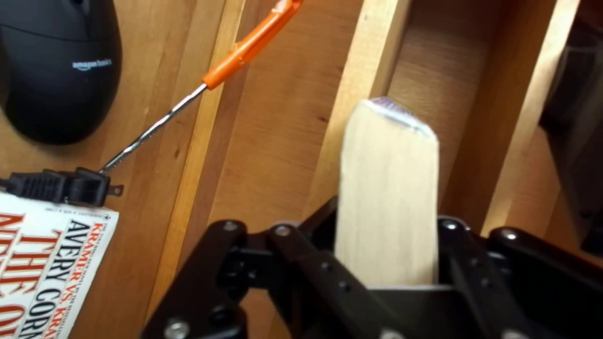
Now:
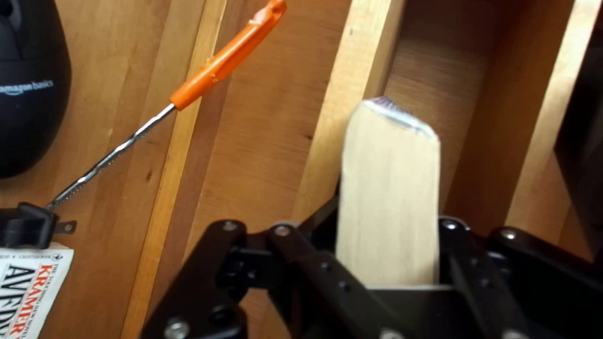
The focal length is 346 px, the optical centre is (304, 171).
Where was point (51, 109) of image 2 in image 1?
[109, 84]
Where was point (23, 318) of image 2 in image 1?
[80, 267]
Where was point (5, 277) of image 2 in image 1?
[68, 229]
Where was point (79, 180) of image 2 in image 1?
[124, 150]
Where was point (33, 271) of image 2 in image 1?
[88, 227]
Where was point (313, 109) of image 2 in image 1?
[326, 93]
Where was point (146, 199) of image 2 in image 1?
[174, 175]
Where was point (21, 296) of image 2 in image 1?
[79, 248]
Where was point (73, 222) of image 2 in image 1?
[121, 186]
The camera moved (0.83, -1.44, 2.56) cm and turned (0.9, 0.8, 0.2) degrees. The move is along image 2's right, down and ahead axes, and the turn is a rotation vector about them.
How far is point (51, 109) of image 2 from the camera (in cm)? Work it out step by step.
In image 1: (109, 84)
Lens distortion: small
Without the rotation = (109, 84) rotated by (-0.9, -0.8, -0.2) degrees = (103, 90)
Parallax in x = 103 - 51 = 52 px
Pixels from centre = 103 - 304 = -201 px
Depth = (focal length * move right - pixels from centre * move ahead) / parallax = (346 * 0.83 - (-201) * 2.56) / 52 = (287.18 - (-514.56)) / 52 = 801.74 / 52 = 15.4 cm
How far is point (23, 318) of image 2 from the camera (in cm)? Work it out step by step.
In image 1: (80, 267)
Lens distortion: small
Without the rotation = (80, 267) rotated by (-0.9, -0.8, -0.2) degrees = (72, 275)
Parallax in x = 72 - 23 = 49 px
Pixels from centre = 72 - 304 = -232 px
Depth = (focal length * move right - pixels from centre * move ahead) / parallax = (346 * 0.83 - (-232) * 2.56) / 49 = (287.18 - (-593.92)) / 49 = 881.1 / 49 = 18.0 cm
